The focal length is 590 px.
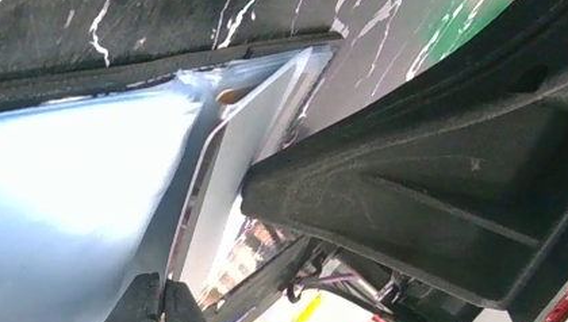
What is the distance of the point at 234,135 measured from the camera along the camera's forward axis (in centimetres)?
15.2

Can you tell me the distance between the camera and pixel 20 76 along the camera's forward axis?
3.28 inches

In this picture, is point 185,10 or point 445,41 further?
point 445,41

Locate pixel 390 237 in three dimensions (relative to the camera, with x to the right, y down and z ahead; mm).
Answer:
(31, 23, 182)

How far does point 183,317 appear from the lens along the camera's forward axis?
107 mm

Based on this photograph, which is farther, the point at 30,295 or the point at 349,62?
the point at 349,62

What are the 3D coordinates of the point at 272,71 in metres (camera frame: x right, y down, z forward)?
(-0.004, -0.023, 0.153)

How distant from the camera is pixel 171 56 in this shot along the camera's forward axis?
11.5 centimetres

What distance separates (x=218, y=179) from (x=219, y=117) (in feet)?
0.082

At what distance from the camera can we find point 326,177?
0.565ft

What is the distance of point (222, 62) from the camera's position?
0.132 metres

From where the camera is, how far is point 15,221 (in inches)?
3.64

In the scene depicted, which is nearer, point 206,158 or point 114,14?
point 114,14

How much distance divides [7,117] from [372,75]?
198 millimetres

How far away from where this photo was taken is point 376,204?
176 millimetres

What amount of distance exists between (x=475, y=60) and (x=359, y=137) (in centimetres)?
3.6

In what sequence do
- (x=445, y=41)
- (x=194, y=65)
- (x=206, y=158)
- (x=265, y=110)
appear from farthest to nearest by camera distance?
(x=445, y=41) > (x=265, y=110) > (x=206, y=158) > (x=194, y=65)

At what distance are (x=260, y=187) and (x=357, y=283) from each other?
40.6cm

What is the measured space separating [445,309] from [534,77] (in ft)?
1.256

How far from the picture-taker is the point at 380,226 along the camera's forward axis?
180 mm

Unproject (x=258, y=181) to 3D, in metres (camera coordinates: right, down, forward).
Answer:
(-0.008, 0.006, 0.174)

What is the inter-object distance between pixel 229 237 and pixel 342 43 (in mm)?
75

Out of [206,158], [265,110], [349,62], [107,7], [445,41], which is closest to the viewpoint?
[107,7]
